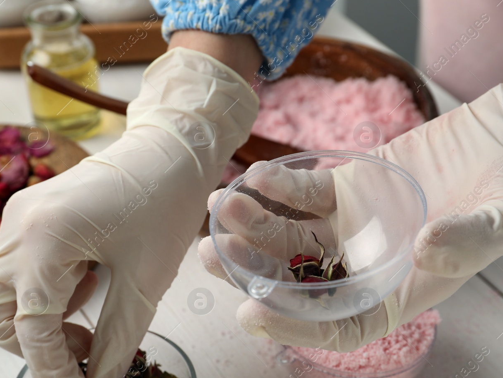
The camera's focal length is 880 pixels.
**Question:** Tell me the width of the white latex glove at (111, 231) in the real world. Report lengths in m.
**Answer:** 0.081

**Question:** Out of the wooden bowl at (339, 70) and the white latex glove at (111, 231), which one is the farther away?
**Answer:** wooden bowl

